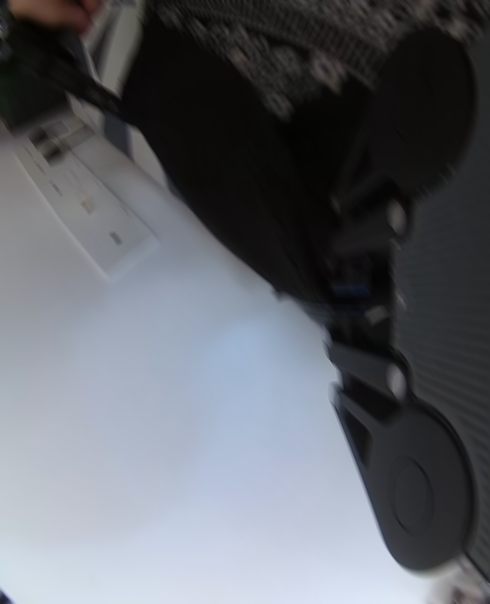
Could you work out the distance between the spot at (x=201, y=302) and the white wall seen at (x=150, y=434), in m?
0.190 metres
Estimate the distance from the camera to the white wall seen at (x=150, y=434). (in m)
0.311 metres
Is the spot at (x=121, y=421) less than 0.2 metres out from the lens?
no
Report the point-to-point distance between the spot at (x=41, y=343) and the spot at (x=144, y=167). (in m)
0.337 metres
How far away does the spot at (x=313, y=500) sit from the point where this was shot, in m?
0.317 metres
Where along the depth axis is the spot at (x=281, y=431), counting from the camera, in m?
0.346 metres
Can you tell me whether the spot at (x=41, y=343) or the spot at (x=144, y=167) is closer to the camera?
the spot at (x=41, y=343)
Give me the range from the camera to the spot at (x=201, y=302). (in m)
0.384 metres
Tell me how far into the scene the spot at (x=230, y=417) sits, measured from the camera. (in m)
0.340 metres
